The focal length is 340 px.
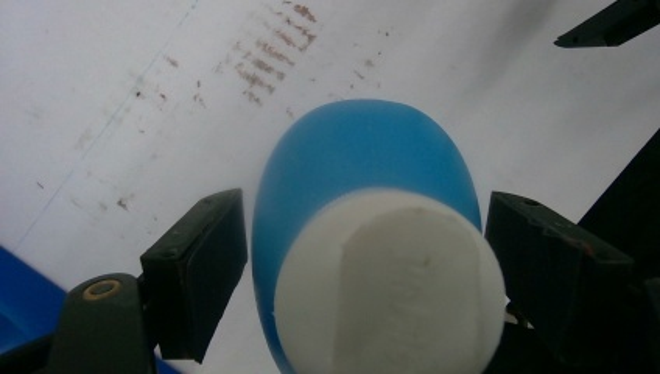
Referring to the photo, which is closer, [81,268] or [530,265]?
[530,265]

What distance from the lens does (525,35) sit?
226 millimetres

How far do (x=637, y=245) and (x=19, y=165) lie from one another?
45.0 centimetres

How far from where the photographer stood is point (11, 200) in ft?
0.77

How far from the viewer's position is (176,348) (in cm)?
7.0

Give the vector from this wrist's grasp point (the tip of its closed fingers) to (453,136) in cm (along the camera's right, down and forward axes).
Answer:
(7.5, -4.2, 11.8)

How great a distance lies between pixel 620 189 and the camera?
245 mm

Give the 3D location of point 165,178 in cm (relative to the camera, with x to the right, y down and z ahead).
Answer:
(-11.3, -0.6, 23.2)

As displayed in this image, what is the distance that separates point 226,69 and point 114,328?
0.666ft

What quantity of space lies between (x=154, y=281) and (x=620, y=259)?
9.0 centimetres

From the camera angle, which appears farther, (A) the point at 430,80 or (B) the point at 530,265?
(A) the point at 430,80

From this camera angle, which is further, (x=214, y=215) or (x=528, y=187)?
(x=528, y=187)

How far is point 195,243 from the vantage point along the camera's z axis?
73 millimetres

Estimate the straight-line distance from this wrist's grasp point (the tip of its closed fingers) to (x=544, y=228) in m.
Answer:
0.05

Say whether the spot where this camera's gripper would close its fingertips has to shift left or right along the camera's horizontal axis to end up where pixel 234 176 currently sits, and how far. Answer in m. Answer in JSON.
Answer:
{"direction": "left", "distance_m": 0.076}

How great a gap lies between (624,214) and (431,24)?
0.20m

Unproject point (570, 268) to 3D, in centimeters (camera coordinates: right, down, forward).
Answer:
(4.9, 1.7, 6.9)

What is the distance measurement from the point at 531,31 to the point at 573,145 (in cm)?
8.3

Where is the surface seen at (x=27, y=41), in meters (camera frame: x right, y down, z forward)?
(-0.203, -0.098, 0.225)

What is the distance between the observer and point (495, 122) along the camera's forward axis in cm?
23.1

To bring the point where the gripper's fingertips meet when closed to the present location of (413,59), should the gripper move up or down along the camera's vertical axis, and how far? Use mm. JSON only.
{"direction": "up", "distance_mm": 93}

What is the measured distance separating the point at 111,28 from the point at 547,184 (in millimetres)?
316

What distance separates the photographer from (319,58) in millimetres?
226

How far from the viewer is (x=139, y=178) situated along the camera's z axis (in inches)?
9.13

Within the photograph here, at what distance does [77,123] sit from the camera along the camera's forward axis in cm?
22.9
